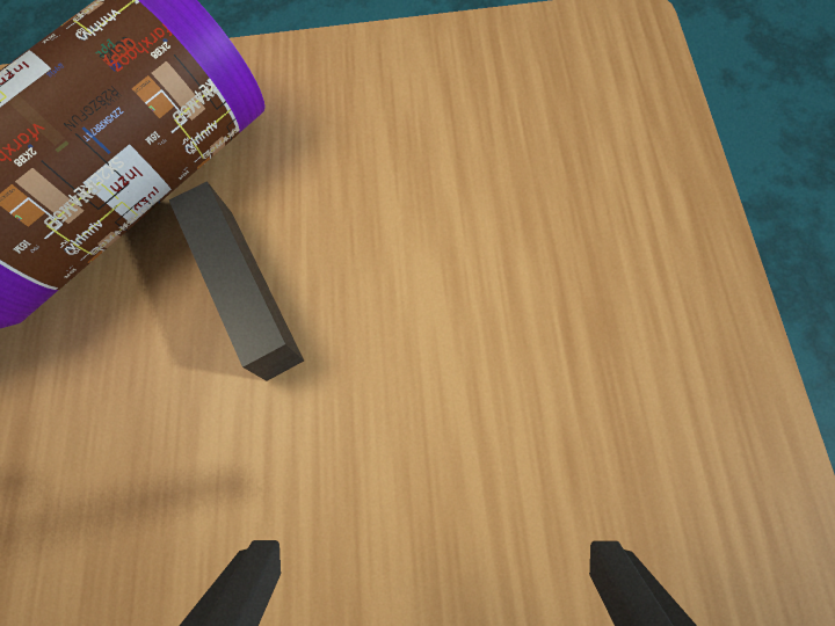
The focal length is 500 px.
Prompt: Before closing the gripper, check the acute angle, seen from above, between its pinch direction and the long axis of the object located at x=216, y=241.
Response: 61°

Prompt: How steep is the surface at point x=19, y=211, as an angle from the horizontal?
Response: 54°

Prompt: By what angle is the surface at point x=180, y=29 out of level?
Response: 33°

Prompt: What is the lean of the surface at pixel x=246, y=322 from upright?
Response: 90°

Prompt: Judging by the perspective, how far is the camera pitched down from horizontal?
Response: 71°

